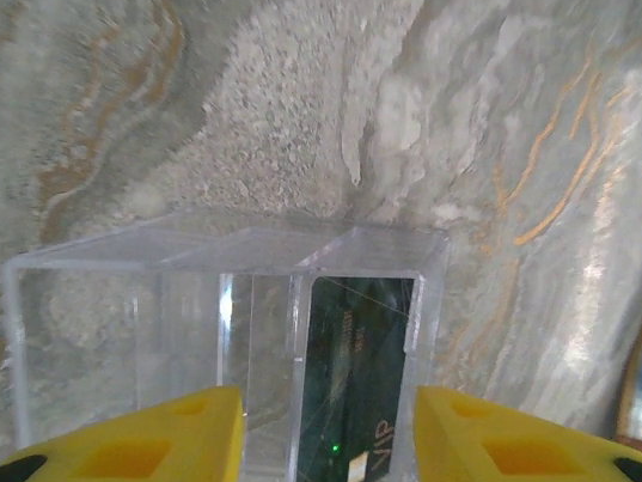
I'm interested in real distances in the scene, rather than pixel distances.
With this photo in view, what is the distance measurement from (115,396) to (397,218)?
0.432 feet

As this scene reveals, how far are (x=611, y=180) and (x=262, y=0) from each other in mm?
131

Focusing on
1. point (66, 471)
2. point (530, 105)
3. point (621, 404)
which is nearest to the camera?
point (66, 471)

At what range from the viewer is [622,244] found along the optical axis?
165 mm

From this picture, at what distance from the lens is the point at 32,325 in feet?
0.593

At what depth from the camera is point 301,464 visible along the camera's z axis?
0.138 metres

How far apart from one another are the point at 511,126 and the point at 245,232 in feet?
0.321

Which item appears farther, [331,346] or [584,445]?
[331,346]

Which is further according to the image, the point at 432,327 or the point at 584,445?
the point at 432,327

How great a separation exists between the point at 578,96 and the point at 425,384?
4.42 inches

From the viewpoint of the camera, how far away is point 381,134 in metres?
0.158

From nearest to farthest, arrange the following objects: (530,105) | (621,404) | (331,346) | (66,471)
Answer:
(66,471) < (331,346) < (530,105) < (621,404)

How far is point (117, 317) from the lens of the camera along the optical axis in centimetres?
17.8

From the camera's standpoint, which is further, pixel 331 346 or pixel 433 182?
pixel 433 182

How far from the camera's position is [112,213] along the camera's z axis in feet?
0.552

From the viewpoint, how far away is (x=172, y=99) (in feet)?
0.517

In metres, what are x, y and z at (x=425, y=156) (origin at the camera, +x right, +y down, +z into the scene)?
(0.035, -0.029, 0.159)

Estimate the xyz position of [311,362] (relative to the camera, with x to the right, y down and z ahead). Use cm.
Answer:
(-0.3, 3.4, 13.0)

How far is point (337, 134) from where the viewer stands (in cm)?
15.9

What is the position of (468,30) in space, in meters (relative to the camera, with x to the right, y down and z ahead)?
(0.047, -0.068, 0.149)

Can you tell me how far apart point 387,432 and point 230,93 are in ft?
0.420

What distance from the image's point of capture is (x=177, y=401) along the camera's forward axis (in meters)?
0.082

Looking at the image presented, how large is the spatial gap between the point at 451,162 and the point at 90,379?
161mm
